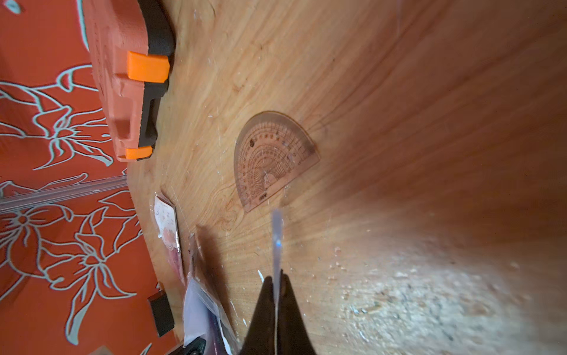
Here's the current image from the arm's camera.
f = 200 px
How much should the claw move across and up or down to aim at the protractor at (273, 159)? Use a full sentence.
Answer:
The alignment correction needed for the protractor at (273, 159) in the gripper's frame is 0.004 m left and 0.031 m up.
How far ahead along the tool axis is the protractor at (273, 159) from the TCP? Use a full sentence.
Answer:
The axial distance from the jaws to the protractor at (273, 159) is 0.072 m.
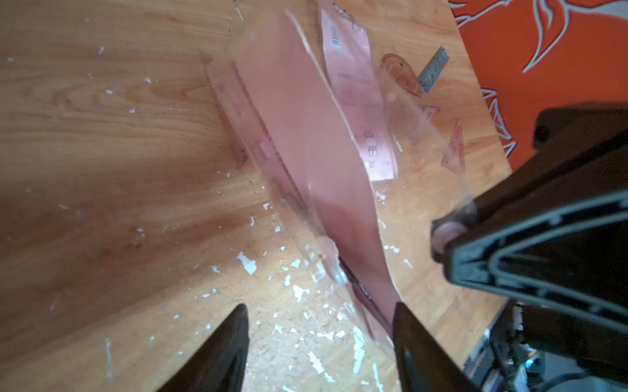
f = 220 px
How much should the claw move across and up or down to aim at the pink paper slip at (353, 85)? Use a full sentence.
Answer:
The alignment correction needed for the pink paper slip at (353, 85) in the gripper's frame is 0.049 m right and 0.072 m up.
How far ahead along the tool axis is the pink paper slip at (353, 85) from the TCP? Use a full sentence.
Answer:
The axial distance from the jaws to the pink paper slip at (353, 85) is 0.256 m.
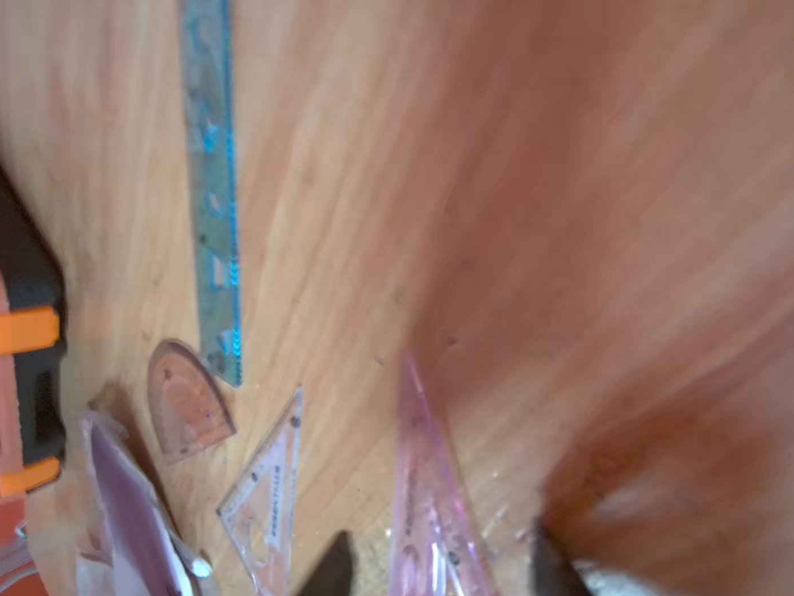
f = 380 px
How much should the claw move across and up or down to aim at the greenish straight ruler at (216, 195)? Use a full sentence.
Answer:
The alignment correction needed for the greenish straight ruler at (216, 195) in the gripper's frame is 0.089 m left and 0.066 m up.
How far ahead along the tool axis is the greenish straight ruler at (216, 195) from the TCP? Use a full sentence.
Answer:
The axial distance from the jaws to the greenish straight ruler at (216, 195) is 0.090 m.
